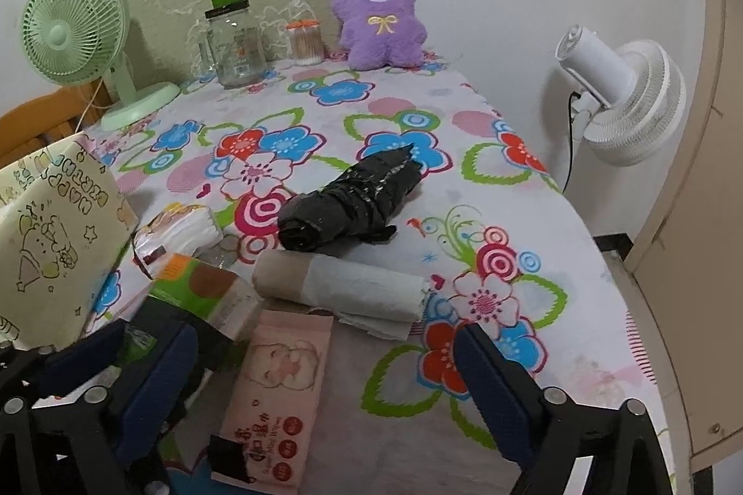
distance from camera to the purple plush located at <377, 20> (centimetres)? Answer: 41.3
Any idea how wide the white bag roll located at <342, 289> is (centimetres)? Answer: 2.9
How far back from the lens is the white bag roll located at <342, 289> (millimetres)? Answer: 163
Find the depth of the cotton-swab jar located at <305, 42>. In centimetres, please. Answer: 48.4
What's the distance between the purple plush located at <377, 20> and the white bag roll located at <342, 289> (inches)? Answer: 17.0
